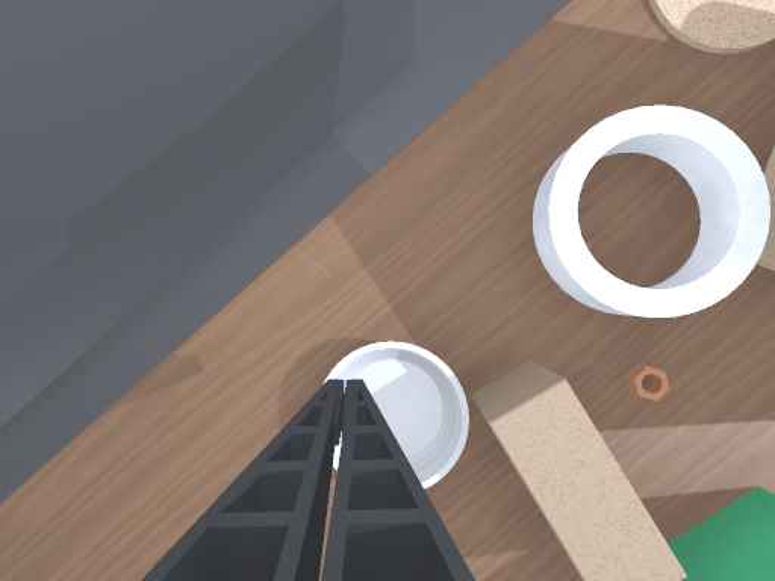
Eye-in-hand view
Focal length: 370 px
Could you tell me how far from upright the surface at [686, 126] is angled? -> roughly 90 deg
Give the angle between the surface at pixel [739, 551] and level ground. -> roughly 90 deg
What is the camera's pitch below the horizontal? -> roughly 87 deg
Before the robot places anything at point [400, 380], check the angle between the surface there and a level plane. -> roughly 0 deg
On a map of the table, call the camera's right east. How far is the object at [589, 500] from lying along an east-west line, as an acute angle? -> roughly 59 deg
